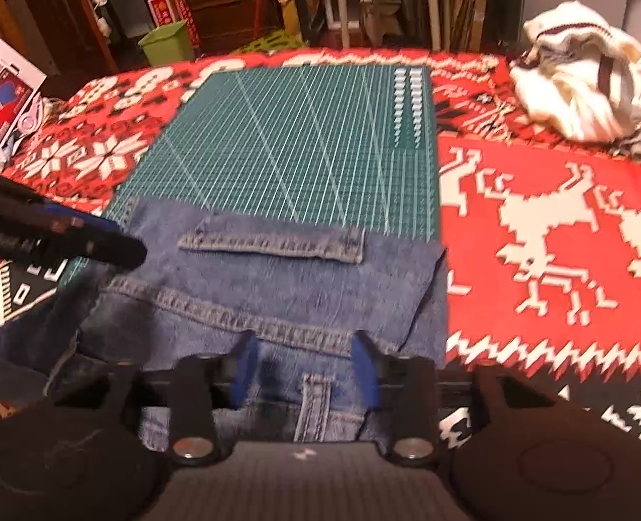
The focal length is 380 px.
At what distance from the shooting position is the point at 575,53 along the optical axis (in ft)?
0.899

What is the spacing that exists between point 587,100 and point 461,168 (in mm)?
163

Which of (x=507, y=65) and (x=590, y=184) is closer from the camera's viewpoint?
(x=590, y=184)

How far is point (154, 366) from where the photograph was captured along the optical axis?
0.617 ft

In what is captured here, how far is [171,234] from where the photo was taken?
0.823 feet

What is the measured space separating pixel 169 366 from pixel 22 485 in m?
0.159

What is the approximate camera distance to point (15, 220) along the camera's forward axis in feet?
0.343

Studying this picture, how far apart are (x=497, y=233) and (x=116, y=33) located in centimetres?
240.6

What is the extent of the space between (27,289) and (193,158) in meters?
0.214

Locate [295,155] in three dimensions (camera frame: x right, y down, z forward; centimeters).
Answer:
(-2.3, -9.5, 33.1)

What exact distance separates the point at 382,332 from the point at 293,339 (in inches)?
1.79

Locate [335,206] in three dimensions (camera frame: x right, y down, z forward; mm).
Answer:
(11, -41, 285)

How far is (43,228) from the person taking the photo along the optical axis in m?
0.119

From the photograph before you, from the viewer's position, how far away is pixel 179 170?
0.343m

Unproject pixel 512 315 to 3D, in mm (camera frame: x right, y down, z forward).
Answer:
(120, 35, 212)

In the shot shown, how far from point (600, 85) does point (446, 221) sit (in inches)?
9.09

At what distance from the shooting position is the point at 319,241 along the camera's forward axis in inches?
8.74

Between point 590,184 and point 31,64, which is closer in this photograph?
point 590,184

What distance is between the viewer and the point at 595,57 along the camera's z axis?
0.261m

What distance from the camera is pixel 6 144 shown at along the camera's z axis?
1099 mm

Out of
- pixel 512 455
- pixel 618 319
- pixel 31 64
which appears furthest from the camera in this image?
pixel 31 64

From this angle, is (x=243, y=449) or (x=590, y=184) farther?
(x=590, y=184)

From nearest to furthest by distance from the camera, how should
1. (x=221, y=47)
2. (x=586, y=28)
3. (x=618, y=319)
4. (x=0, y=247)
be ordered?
1. (x=0, y=247)
2. (x=618, y=319)
3. (x=586, y=28)
4. (x=221, y=47)
